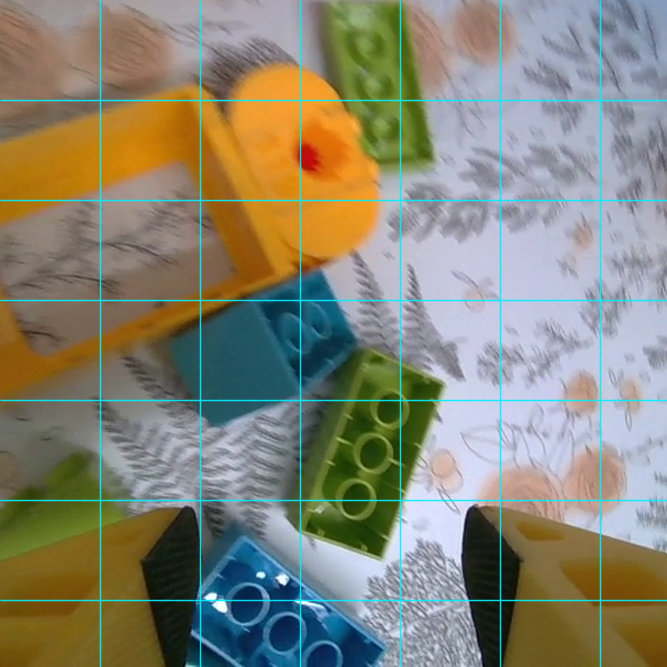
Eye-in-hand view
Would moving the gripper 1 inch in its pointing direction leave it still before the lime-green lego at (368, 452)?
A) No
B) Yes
B
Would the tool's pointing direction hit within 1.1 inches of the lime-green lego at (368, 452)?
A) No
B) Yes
A
